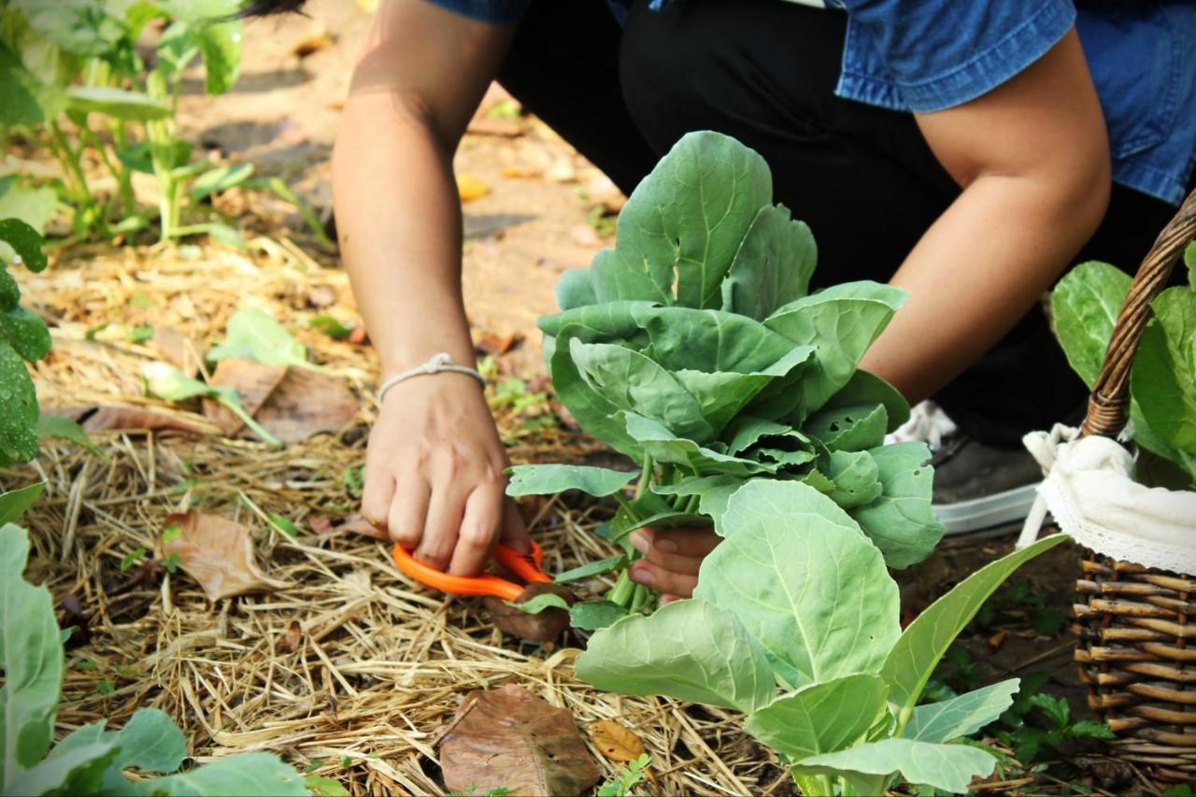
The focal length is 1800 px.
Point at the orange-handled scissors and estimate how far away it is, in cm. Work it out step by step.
Position in the image: (481, 580)
Opposite edges: (404, 574), (546, 574)
Span in the image = 546 - 404 = 142 px
Physical span ≈ 8.7 cm
Depth = focal length * physical span / span in the image = 1800 * 8.7 / 142 = 110.3 cm
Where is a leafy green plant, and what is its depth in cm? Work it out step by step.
Position in the image: (814, 648)
Opposite edges: (627, 617), (1000, 713)
Span in the image = sqrt((1000 - 627)^2 + (713 - 617)^2) = 385 px
Physical span ≈ 18.6 cm
Depth = focal length * physical span / span in the image = 1800 * 18.6 / 385 = 87.0 cm
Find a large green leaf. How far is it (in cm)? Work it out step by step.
Position in the image: (802, 583)
Opposite edges: (733, 497), (875, 669)
Span in the image = sqrt((875 - 733)^2 + (669 - 497)^2) = 223 px
Physical span ≈ 11.0 cm
Depth = focal length * physical span / span in the image = 1800 * 11.0 / 223 = 88.8 cm
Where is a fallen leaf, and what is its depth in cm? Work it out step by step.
Position in the image: (123, 419)
Opposite edges: (42, 410), (207, 430)
Span in the image = sqrt((207 - 42)^2 + (430 - 410)^2) = 166 px
Physical span ≈ 12.2 cm
Depth = focal length * physical span / span in the image = 1800 * 12.2 / 166 = 132.3 cm
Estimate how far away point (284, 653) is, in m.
1.09
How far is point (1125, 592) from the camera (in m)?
1.01
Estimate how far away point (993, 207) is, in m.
1.08
